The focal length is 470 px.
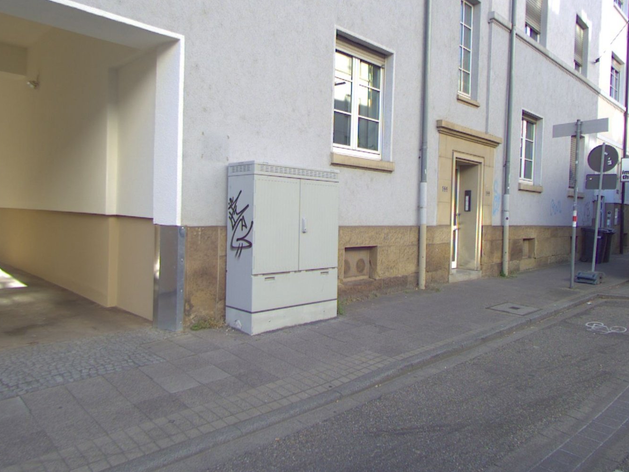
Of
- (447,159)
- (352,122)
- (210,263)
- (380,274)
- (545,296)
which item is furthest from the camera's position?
(447,159)

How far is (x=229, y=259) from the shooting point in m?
5.45

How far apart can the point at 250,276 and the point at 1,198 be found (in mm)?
8122

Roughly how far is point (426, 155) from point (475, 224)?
268 cm

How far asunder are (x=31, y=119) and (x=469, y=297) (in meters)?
8.34

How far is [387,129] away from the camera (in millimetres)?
7796

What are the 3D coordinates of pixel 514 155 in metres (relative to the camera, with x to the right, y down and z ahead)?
(4.71, -1.84, 11.28)

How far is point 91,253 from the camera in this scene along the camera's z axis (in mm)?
6660

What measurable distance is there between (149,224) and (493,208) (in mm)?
7671

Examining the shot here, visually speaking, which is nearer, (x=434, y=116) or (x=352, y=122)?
(x=352, y=122)

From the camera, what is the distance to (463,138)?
943cm

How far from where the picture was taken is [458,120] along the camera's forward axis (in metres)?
9.16

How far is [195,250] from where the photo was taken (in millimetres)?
5146

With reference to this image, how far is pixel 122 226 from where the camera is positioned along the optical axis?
20.3 feet

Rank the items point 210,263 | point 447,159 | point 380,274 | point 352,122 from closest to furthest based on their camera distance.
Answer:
point 210,263, point 352,122, point 380,274, point 447,159

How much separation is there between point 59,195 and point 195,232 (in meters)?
3.68

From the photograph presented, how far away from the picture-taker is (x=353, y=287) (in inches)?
282

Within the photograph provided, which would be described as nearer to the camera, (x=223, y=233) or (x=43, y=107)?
(x=223, y=233)

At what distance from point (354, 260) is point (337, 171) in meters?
1.88

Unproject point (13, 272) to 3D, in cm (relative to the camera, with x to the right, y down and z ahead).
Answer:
(-568, 65, 865)

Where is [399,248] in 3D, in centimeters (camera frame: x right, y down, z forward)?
(142, 21, 797)

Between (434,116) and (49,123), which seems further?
(434,116)

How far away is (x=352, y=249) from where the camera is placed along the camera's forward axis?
7401 mm
